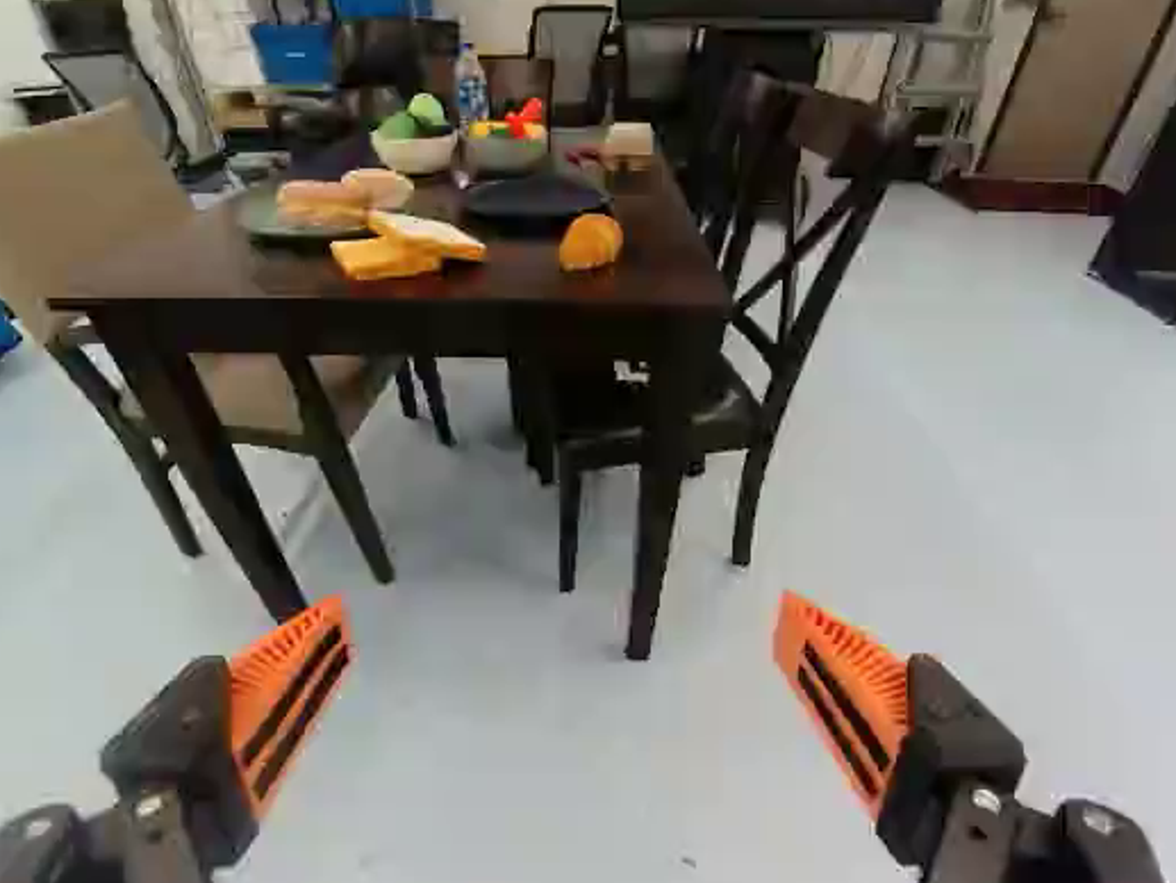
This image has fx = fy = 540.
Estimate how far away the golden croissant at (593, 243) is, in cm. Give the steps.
Real size ≈ 8.0 cm
Edges: (560, 243), (622, 243)
Apparent size = 622 - 560 = 62 px
Depth = focal length × real size / apparent size = 540 × 8.0 / 62 = 69.7 cm
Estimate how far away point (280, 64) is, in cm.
326.2
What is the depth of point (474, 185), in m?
0.990
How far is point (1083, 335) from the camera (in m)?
2.191
